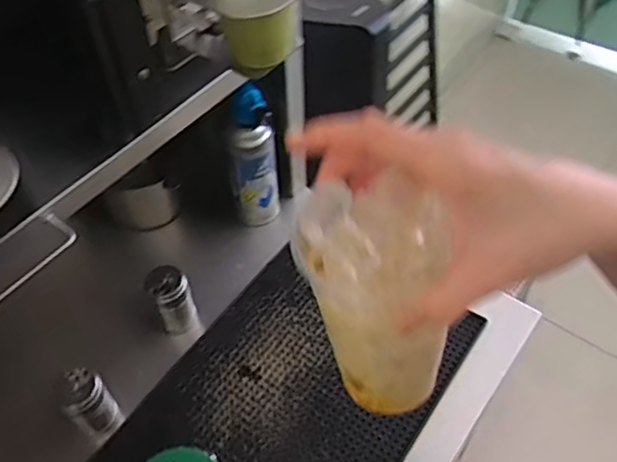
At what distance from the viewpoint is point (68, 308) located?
1.038 meters

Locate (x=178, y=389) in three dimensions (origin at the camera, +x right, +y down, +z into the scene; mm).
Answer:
(-163, 198, 778)

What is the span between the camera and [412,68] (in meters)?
1.912

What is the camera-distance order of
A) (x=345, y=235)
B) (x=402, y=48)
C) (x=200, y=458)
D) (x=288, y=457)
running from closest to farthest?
(x=345, y=235) < (x=200, y=458) < (x=288, y=457) < (x=402, y=48)

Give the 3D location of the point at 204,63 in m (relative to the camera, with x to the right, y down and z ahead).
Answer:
(-0.101, -0.164, 0.608)

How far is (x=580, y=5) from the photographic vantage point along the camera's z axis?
2.394 m

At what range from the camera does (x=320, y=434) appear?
0.740 m

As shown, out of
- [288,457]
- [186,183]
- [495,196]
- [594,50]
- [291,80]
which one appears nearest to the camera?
[495,196]

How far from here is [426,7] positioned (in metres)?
1.737

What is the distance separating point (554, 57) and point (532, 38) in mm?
155

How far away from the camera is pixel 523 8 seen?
2.552 meters

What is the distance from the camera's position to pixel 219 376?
79.3 cm

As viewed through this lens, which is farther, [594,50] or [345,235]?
[594,50]

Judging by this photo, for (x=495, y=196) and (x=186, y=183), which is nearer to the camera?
(x=495, y=196)

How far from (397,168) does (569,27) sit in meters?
2.569

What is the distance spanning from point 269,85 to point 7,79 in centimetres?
31.1

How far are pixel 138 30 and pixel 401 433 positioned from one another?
0.511 meters

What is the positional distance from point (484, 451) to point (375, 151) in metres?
1.348

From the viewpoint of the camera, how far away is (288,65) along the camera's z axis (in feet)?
2.601

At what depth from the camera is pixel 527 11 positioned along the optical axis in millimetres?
2572

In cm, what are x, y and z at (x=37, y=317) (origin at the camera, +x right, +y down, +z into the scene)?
(-44.7, 14.3, 102.6)

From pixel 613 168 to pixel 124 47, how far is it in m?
2.399

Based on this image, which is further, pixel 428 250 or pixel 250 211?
pixel 250 211
